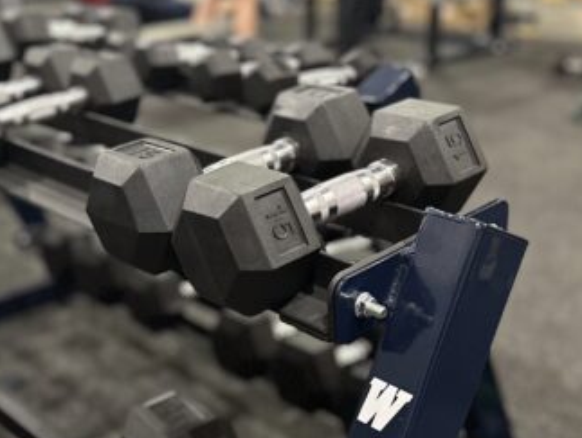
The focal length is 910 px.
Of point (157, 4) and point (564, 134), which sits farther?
point (157, 4)

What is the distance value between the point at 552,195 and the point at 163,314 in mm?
1632

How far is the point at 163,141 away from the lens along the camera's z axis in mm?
900

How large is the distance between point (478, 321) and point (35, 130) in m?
1.10

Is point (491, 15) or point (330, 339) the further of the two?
point (491, 15)

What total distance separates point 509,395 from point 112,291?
0.87 m

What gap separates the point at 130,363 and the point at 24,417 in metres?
0.88

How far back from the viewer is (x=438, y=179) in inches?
32.5

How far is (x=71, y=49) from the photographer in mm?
1366

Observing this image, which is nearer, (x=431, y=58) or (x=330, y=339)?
(x=330, y=339)

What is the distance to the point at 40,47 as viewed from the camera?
4.65 ft

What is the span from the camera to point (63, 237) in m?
2.10

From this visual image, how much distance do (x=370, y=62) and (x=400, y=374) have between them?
0.79 m

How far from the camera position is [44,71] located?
1.32 m

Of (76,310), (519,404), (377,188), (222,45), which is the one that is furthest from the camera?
(76,310)

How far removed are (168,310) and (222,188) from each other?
1.21 metres

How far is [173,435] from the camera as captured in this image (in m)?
1.01

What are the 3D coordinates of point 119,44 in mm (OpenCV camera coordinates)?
(-304, -308, 1611)

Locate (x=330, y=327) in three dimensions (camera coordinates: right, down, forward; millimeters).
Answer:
(29, 82, 687)

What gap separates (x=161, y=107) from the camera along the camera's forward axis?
13.4ft

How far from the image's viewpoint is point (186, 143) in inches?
40.8

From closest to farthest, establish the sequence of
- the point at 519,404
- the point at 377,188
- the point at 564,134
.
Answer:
the point at 377,188 < the point at 519,404 < the point at 564,134

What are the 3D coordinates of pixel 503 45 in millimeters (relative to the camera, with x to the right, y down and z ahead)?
(1182, -964, 5276)
